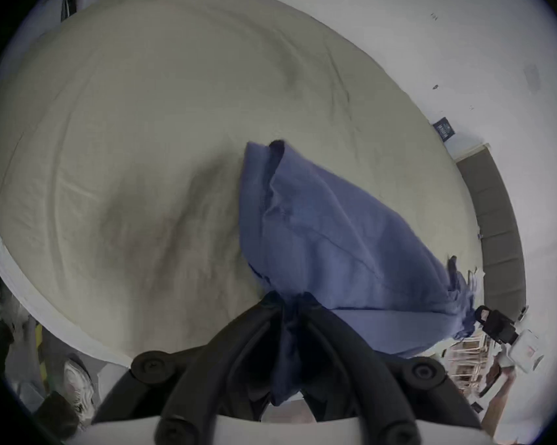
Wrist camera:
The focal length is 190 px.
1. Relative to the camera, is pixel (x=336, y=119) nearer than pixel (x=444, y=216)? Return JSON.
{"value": true}
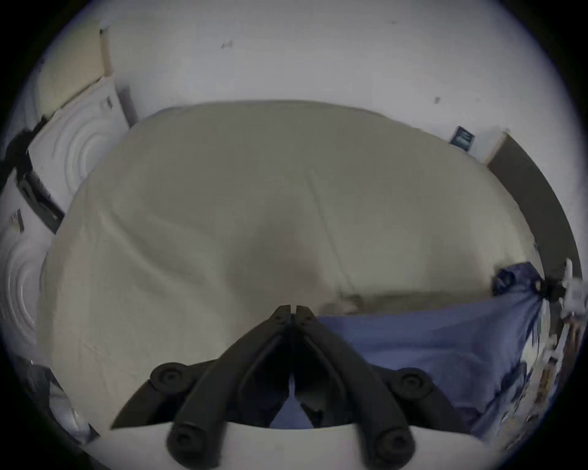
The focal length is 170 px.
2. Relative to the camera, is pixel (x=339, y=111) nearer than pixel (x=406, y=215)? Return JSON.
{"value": false}
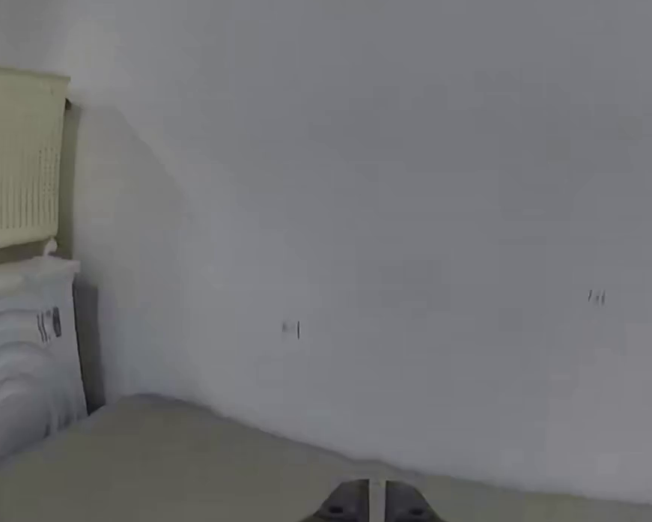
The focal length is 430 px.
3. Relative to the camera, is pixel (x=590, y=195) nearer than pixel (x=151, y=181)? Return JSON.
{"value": true}
